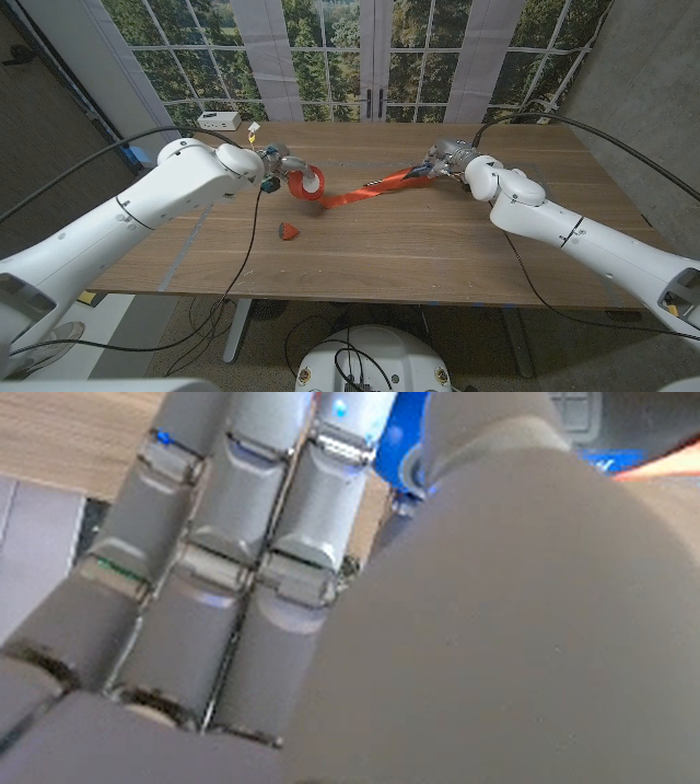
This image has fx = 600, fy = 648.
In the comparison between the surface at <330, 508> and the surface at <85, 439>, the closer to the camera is the surface at <330, 508>.
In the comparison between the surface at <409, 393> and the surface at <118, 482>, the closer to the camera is the surface at <409, 393>.
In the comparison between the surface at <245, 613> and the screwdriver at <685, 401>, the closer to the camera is the surface at <245, 613>.
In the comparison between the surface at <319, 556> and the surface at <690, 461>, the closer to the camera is the surface at <319, 556>.
